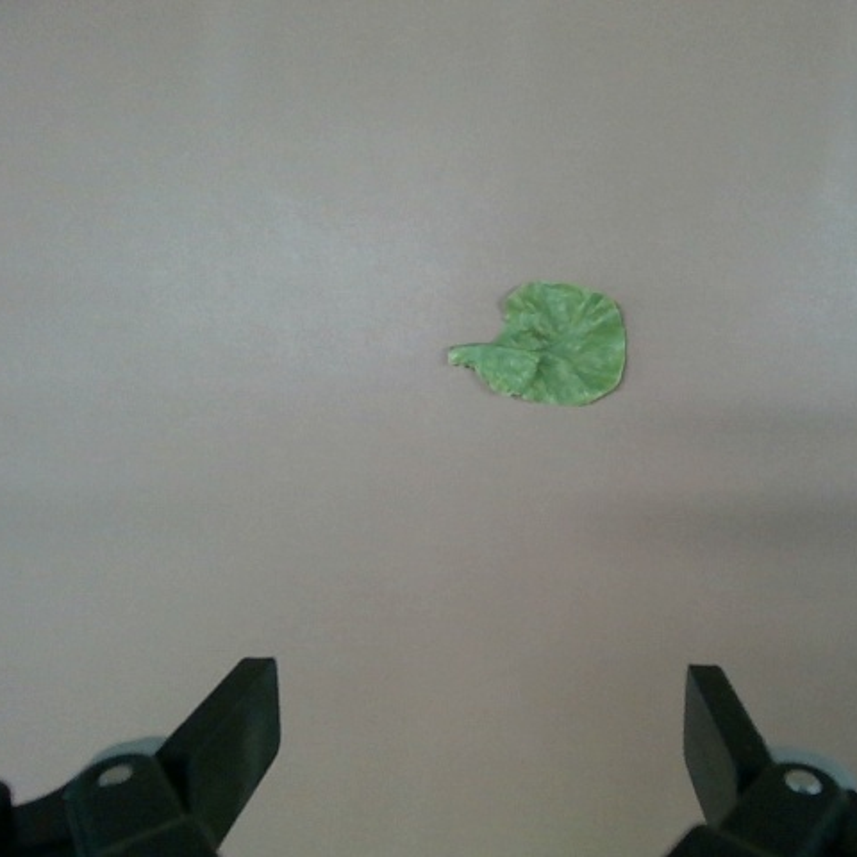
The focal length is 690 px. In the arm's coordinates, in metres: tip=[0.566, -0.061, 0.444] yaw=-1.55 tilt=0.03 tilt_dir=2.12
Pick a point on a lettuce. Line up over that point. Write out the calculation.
Lettuce: at (554, 345)
Spot straight below the gripper: (528, 455)
Gap right in the image ≈ 0.024 m
Gap up in the image ≈ 0.095 m
Image right, in the arm's axes = (cos(yaw), sin(yaw)) = (cos(-1.55), sin(-1.55)) = (0.021, -1.000)
Image up, in the arm's axes = (-sin(yaw), cos(yaw)) = (1.000, 0.021)
Move = gap right × image right + gap up × image up = 0.024 × (0.021, -1.000) + 0.095 × (1.000, 0.021) = (0.096, -0.022) m
Target = tip + move = (0.566, -0.061) + (0.096, -0.022) = (0.662, -0.083) m
Distance to move = √(0.096² + (-0.022)²) = 0.098 m
Lined up to begin with (within 0.02 m)? 0.098 ≥ 0.02, so no
